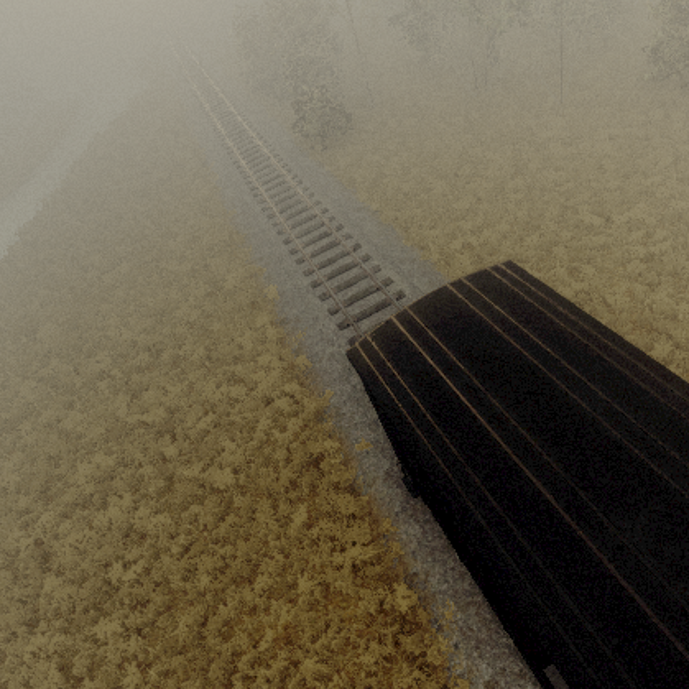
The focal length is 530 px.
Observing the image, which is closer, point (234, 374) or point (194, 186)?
point (234, 374)

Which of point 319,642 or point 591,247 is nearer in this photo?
point 319,642

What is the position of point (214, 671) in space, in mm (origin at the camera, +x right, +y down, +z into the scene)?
(-2751, 6972, 11420)

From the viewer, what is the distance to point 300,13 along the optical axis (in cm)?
3279

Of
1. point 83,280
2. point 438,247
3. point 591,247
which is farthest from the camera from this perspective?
point 83,280

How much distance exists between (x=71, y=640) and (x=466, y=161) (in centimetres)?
2218

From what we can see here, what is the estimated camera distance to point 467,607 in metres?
10.3

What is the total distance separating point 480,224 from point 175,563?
15.1m

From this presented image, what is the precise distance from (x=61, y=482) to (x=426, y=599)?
12768 mm

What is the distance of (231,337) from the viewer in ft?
65.7

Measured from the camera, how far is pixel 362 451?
13.8m

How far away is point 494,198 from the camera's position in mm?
20631

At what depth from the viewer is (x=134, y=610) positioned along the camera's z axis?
13440mm

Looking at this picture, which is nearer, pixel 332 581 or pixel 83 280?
pixel 332 581

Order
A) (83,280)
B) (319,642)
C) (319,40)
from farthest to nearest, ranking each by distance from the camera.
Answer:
(319,40)
(83,280)
(319,642)

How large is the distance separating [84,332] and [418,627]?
19616mm

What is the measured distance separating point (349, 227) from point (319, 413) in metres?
9.37

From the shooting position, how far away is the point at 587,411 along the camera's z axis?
656 centimetres

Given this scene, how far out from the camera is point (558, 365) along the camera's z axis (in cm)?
725

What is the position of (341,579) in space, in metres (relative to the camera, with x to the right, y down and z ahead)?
(-0.05, 5.26, 11.87)

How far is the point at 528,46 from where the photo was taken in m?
30.6

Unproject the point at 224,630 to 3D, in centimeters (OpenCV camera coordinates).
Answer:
(-270, 648, 1212)

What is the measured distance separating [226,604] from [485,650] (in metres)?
6.23
